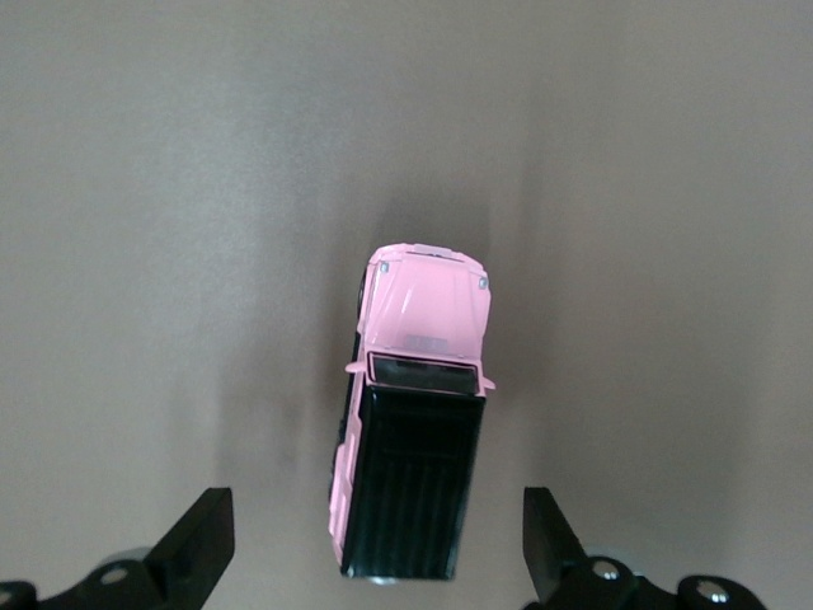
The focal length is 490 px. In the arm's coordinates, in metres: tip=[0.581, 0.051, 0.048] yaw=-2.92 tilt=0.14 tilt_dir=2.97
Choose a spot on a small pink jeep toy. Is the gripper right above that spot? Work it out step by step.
Small pink jeep toy: at (413, 431)
Where the gripper would land: (378, 488)
Error right in the picture ≈ 0.013 m
Error up in the picture ≈ 0.020 m
Picture right, in the arm's axes = (cos(yaw), sin(yaw)) = (cos(-2.92), sin(-2.92)) = (-0.976, -0.220)
Picture up, in the arm's axes = (-sin(yaw), cos(yaw)) = (0.220, -0.976)
Move = error right × picture right + error up × picture up = 0.013 × (-0.976, -0.220) + 0.020 × (0.220, -0.976) = (-0.008, -0.022) m
New position = tip + move = (0.581, 0.051) + (-0.008, -0.022) = (0.573, 0.029) m
Distance to move = √((-0.008)² + (-0.022)²) = 0.023 m
Lined up (within 0.02 m)? 0.023 ≥ 0.02, so no
